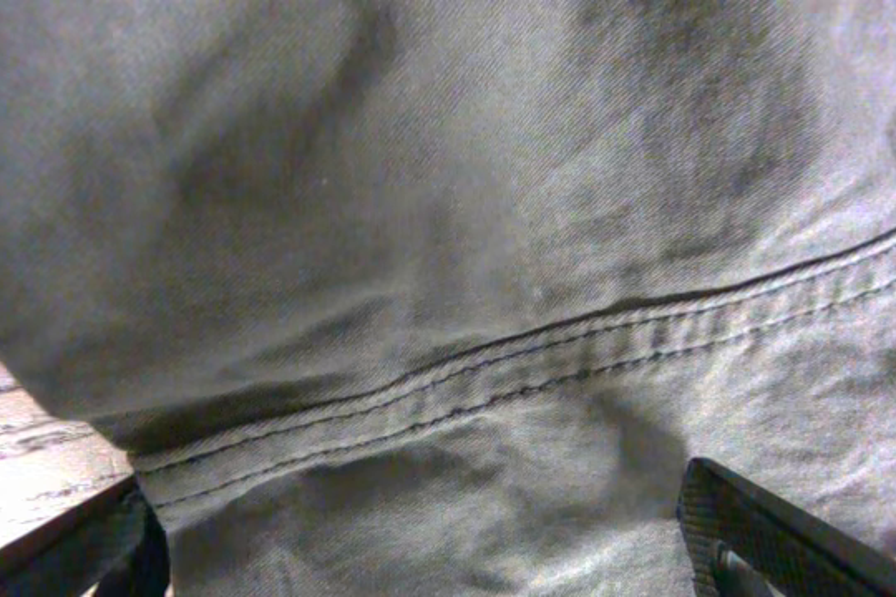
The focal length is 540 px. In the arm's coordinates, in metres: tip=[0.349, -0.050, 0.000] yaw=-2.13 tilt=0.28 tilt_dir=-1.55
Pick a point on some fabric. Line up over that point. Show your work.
Fabric: at (433, 259)
Going straight down, the gripper lands at: (418, 466)
Error right in the image ≈ 0.003 m
Error up in the image ≈ 0.040 m
Image right, in the arm's axes = (cos(yaw), sin(yaw)) = (cos(-2.13), sin(-2.13)) = (-0.531, -0.848)
Image up, in the arm's axes = (-sin(yaw), cos(yaw)) = (0.848, -0.531)
Move = error right × image right + error up × image up = 0.003 × (-0.531, -0.848) + 0.040 × (0.848, -0.531) = (0.032, -0.024) m
Goal = tip + move = (0.349, -0.050) + (0.032, -0.024) = (0.381, -0.074) m
Distance to move = √(0.032² + (-0.024)²) = 0.040 m
Lined up to begin with (within 0.02 m)? 0.040 ≥ 0.02, so no
